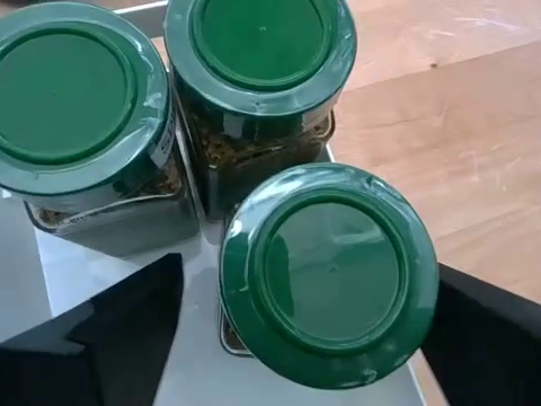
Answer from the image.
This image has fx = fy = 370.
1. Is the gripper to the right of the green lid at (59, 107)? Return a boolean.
True
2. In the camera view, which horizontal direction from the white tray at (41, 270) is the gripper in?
Right.
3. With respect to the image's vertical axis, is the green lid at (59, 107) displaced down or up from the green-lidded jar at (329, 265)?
Up.
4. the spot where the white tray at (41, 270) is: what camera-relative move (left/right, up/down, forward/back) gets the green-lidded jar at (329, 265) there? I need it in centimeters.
Left: 11.3 cm, down: 1.8 cm, forward: 9.6 cm.
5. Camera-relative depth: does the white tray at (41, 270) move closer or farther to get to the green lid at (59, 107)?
Closer.
